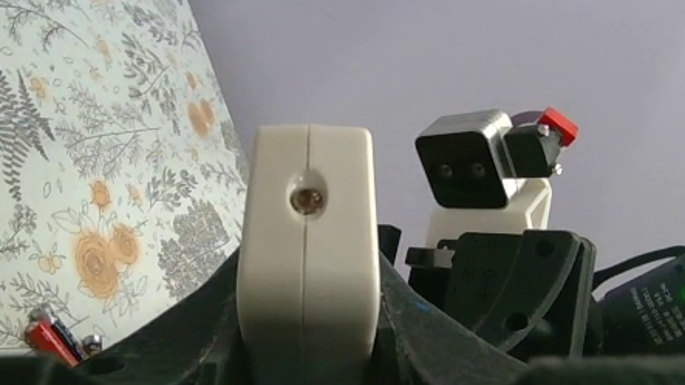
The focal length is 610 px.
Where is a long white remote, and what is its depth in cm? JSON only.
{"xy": [306, 317], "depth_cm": 8.3}
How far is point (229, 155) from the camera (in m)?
0.700
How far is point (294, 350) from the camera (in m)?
0.088
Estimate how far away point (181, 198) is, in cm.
54.0
